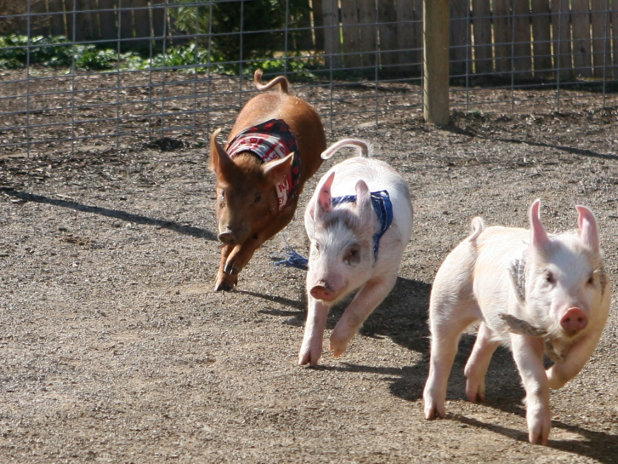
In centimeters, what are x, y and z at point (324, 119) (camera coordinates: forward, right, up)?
(1823, 17, 121)

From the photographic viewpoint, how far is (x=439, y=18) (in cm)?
1718

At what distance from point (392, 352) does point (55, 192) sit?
5.92 m

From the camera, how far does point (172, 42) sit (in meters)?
26.6

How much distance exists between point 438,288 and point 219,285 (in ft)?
10.7

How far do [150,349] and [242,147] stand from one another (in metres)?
1.98

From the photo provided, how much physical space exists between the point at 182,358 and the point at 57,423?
1512 millimetres

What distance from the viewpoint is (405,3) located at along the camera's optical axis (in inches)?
880

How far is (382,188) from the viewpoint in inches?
338

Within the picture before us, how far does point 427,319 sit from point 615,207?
155 inches

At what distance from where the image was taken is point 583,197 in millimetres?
13327

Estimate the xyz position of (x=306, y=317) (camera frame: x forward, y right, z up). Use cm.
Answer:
(940, -1, -47)

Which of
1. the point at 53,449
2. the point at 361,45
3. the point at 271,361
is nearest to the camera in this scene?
the point at 53,449

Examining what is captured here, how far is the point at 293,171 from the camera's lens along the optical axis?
32.9 feet

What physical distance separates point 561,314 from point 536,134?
12.2m

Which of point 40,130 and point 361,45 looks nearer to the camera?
point 40,130

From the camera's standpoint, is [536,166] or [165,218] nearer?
[165,218]

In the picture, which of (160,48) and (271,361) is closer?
(271,361)

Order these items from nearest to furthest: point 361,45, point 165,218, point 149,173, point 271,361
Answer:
point 271,361
point 165,218
point 149,173
point 361,45

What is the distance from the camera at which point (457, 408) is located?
23.5 feet

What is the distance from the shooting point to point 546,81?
2234 cm

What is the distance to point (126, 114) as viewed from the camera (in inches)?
726

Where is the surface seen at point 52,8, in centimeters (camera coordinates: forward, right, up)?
(2611, -398, 347)
